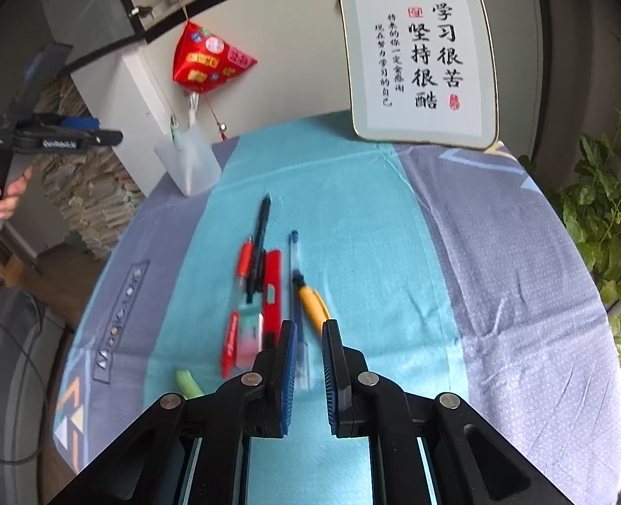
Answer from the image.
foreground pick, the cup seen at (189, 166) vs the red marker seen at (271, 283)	the red marker
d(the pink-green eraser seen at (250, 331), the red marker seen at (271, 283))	5 centimeters
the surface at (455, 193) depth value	23 centimeters
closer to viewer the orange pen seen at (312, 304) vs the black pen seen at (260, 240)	the orange pen
